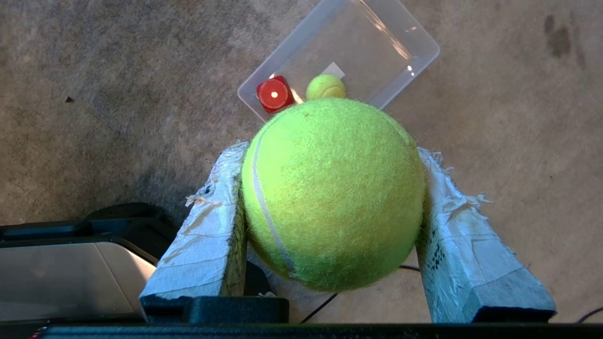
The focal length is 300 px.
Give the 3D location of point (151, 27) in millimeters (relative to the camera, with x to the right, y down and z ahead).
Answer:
(-262, -248, 520)

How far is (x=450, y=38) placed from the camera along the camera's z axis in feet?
1.69

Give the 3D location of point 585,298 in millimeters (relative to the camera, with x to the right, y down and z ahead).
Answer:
(583, 265, 626)

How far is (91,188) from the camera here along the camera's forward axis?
581 millimetres

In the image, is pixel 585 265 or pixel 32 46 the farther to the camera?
pixel 585 265

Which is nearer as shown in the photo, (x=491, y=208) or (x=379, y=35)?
(x=379, y=35)

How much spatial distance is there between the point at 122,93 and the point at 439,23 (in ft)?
1.86

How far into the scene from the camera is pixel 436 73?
52.9cm

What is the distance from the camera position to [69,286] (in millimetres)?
351

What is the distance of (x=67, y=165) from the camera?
1.879ft

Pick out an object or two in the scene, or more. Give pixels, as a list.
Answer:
- tennis ball [331,193]
- clear box [405,35]

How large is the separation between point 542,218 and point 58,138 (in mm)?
935

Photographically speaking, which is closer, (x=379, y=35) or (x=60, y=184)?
(x=379, y=35)

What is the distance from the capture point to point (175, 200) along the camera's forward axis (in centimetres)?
58.2

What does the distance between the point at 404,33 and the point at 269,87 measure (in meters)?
0.24

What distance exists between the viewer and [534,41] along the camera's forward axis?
51.7cm

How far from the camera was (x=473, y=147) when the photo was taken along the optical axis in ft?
1.82

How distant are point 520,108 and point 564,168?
14.9cm
